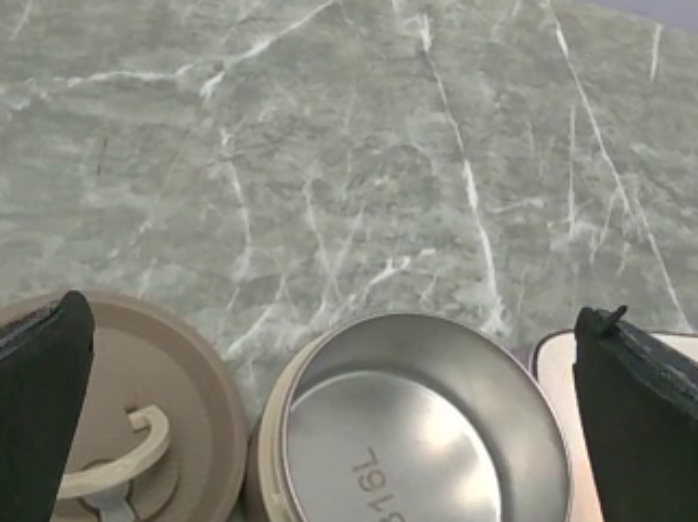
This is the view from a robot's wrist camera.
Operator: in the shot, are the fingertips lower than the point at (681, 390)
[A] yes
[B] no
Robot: B
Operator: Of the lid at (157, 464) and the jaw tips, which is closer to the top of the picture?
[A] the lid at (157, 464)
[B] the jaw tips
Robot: B
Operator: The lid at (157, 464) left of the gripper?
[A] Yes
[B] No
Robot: A
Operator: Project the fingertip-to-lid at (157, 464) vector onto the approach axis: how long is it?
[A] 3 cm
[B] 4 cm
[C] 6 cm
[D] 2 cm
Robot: B
